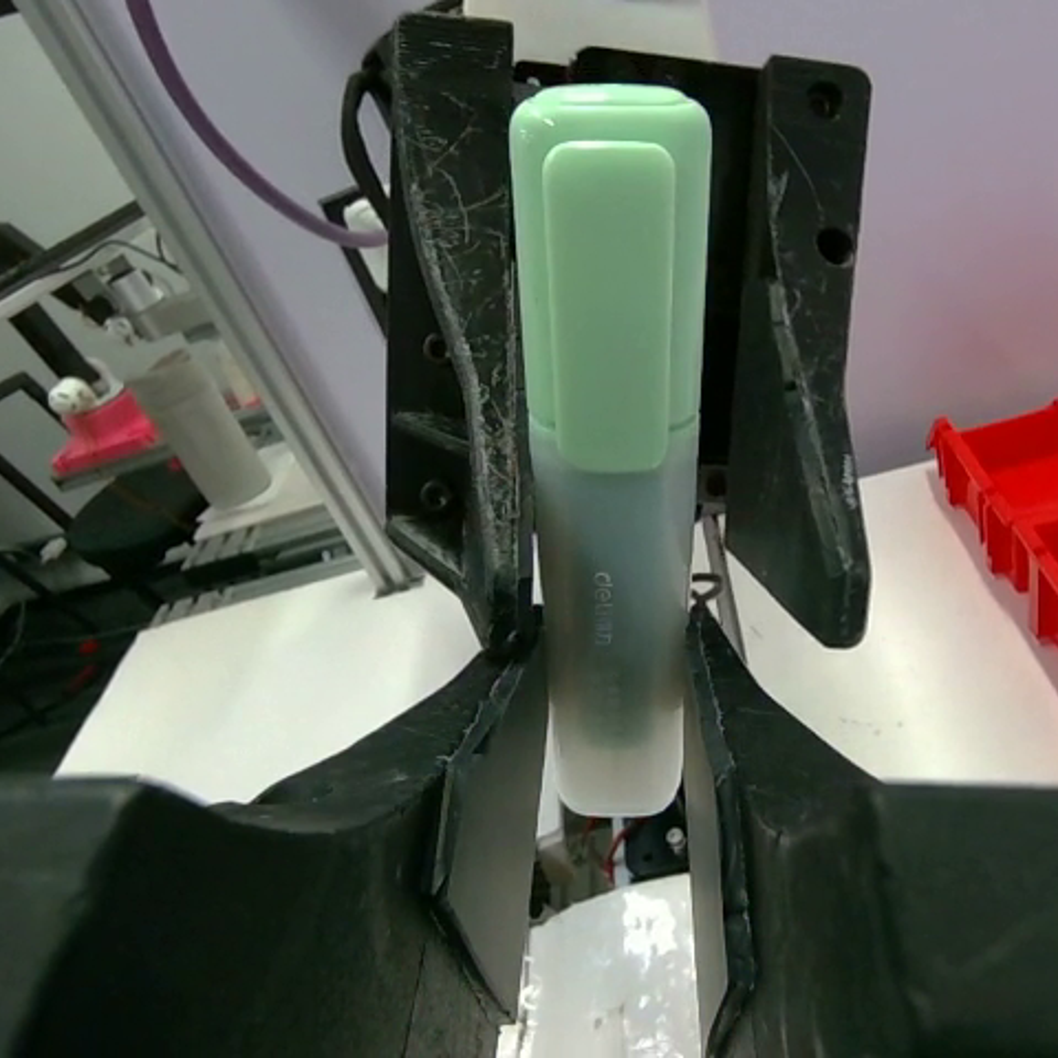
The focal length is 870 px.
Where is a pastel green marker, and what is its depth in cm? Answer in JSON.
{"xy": [609, 155], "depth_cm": 9.9}
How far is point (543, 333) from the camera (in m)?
0.110
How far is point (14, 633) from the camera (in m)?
2.571
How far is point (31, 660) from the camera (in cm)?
250.2
